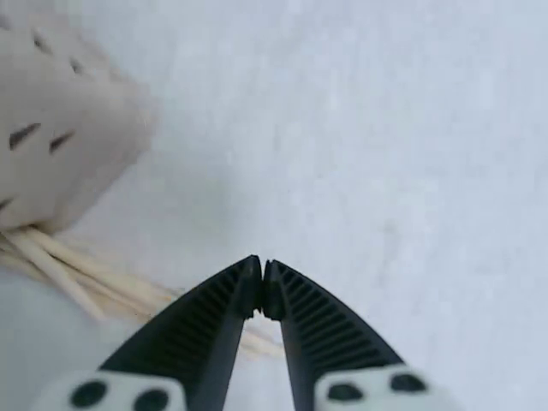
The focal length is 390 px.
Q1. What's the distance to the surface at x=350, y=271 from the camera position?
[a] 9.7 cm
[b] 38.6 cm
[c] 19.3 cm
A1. [c] 19.3 cm

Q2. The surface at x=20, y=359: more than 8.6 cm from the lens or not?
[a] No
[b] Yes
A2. [b] Yes

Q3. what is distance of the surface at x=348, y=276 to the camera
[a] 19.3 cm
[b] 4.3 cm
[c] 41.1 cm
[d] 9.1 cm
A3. [a] 19.3 cm

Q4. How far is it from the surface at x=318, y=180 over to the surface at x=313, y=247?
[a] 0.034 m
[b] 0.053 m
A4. [a] 0.034 m

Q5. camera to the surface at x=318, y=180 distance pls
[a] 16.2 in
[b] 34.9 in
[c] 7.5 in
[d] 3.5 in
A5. [c] 7.5 in

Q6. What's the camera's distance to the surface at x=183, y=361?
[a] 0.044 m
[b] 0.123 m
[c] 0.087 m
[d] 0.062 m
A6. [c] 0.087 m

